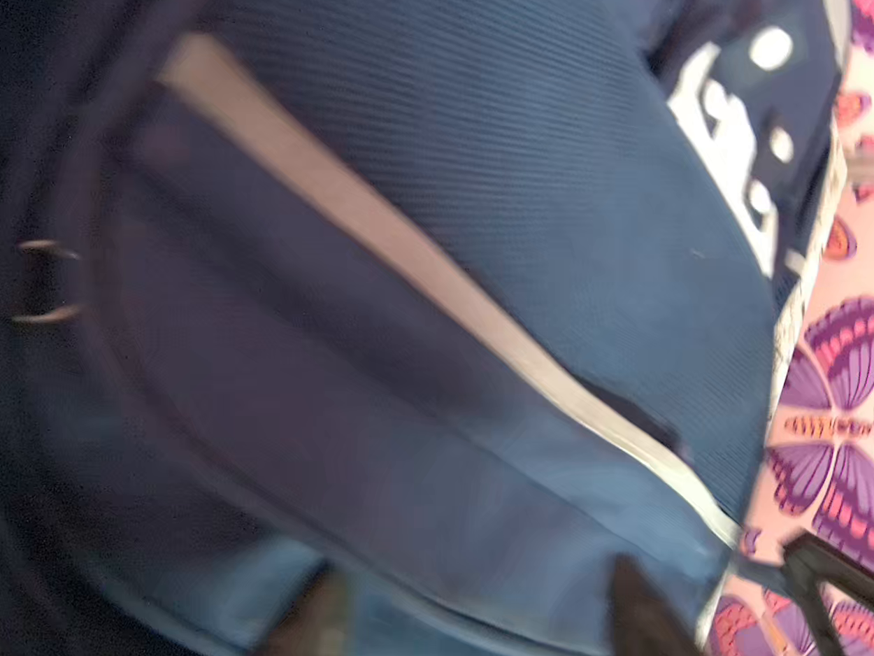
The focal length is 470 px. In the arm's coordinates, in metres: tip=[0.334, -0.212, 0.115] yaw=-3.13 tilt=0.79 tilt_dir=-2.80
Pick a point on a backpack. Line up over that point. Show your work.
Backpack: at (370, 188)
Spot straight below the gripper: (415, 521)
Gap right in the image ~ -0.005 m
Gap up in the image ~ 0.072 m
Image right, in the arm's axes = (cos(yaw), sin(yaw)) = (cos(-3.13), sin(-3.13)) = (-1.000, -0.012)
Image up, in the arm's axes = (-sin(yaw), cos(yaw)) = (0.012, -1.000)
Move = gap right * image right + gap up * image up = -0.005 * (-1.000, -0.012) + 0.072 * (0.012, -1.000) = (0.006, -0.072) m
Goal = tip + move = (0.334, -0.212) + (0.006, -0.072) = (0.340, -0.284) m
Distance to move = sqrt(0.006**2 + (-0.072)**2) = 0.072 m
Lined up before moving (within 0.02 m)? 0.072 >= 0.02, so no
